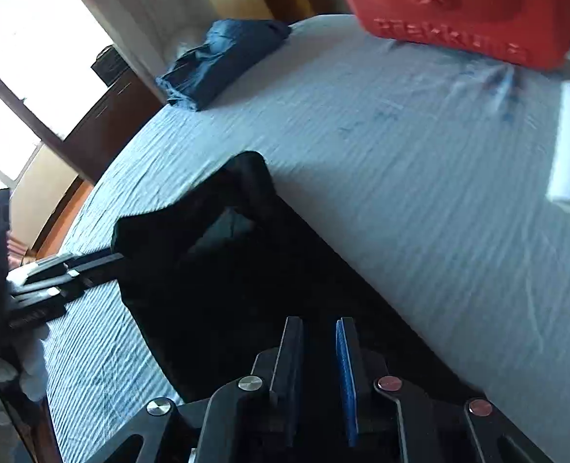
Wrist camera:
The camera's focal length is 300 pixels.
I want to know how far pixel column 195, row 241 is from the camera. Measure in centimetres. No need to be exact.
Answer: 28 centimetres
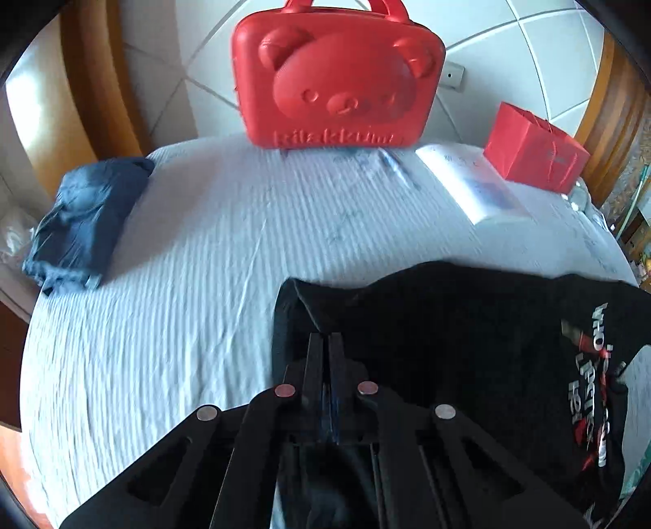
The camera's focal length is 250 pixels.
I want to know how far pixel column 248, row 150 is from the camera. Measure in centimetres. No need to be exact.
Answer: 38 centimetres
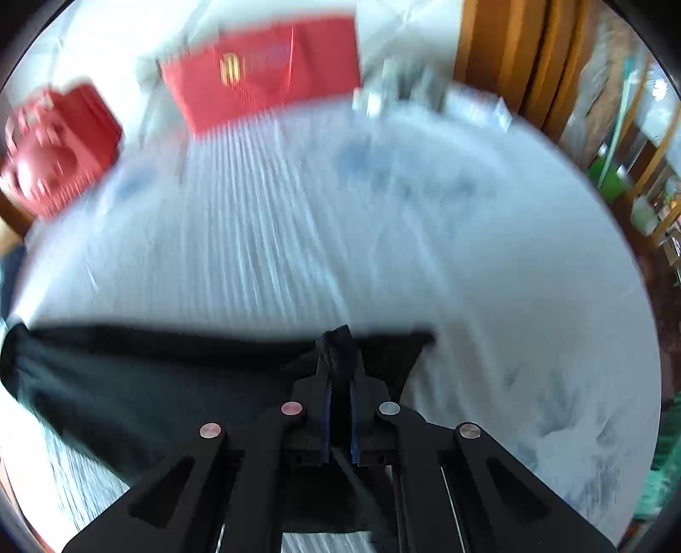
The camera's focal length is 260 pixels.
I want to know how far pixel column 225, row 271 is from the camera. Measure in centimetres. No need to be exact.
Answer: 22 centimetres
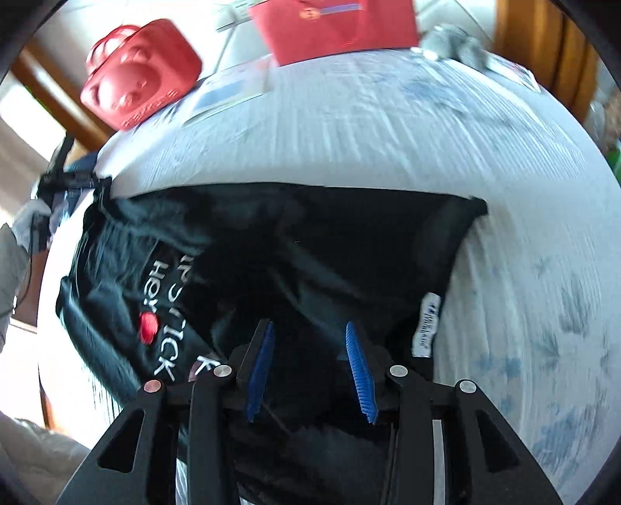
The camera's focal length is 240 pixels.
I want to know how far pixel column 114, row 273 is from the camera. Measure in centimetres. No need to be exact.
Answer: 25 centimetres
